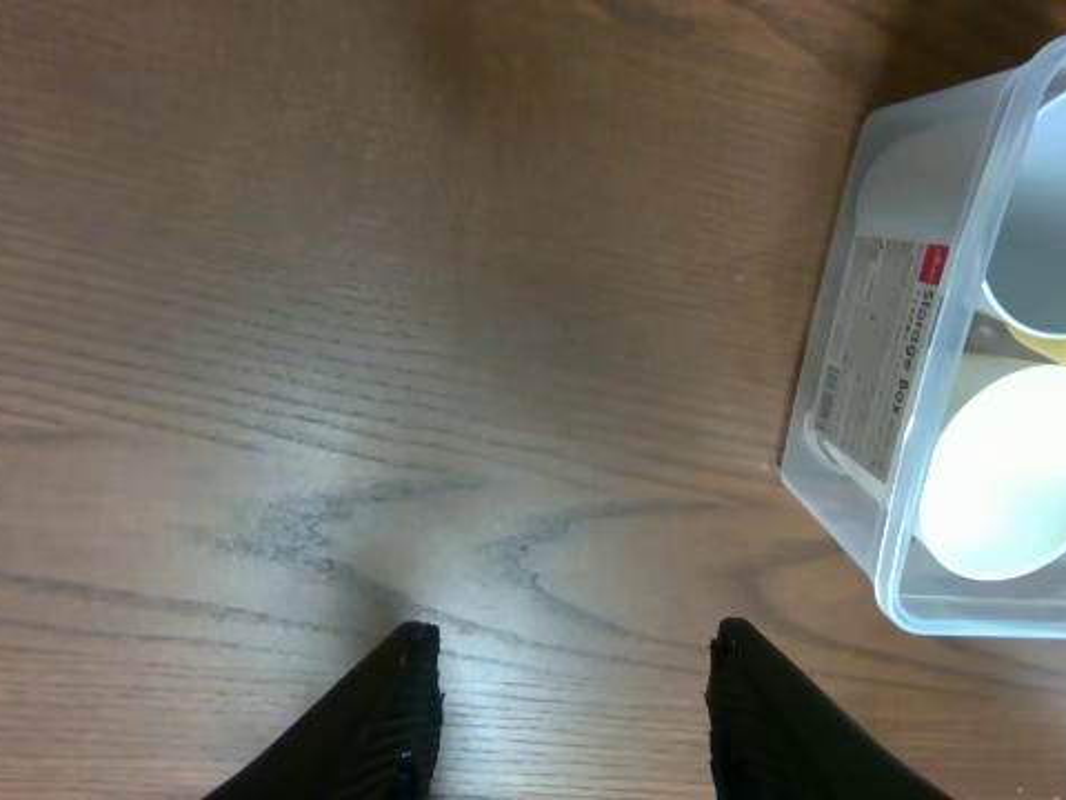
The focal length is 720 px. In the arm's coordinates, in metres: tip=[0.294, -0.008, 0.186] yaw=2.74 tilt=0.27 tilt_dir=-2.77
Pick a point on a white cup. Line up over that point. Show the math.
White cup: at (1024, 467)
Going straight down, the gripper lands at: (458, 354)
Offset right in the picture ≈ 0.183 m
Offset up in the picture ≈ -0.026 m
Picture right, in the arm's axes = (cos(yaw), sin(yaw)) = (cos(2.74), sin(2.74)) = (-0.920, 0.391)
Picture up, in the arm's axes = (-sin(yaw), cos(yaw)) = (-0.391, -0.920)
Move = offset right * picture right + offset up * picture up = 0.183 * (-0.920, 0.391) + (-0.026) * (-0.391, -0.920) = (-0.158, 0.095) m
New position = tip + move = (0.294, -0.008) + (-0.158, 0.095) = (0.136, 0.087) m
Distance to move = sqrt((-0.158)^2 + 0.095^2) = 0.184 m
Lined up already (within 0.02 m)? 0.184 >= 0.02, so no
